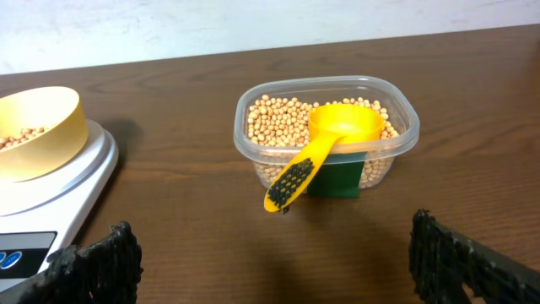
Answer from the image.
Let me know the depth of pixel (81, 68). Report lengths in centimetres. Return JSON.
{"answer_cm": 57.2}
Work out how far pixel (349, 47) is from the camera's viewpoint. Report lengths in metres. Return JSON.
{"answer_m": 0.534}
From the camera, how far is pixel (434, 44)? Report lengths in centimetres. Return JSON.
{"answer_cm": 51.6}
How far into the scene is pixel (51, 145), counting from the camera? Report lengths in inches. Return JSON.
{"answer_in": 9.9}
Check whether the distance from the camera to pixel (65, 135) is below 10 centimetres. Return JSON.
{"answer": false}
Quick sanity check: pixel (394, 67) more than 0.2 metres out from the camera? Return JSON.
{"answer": true}
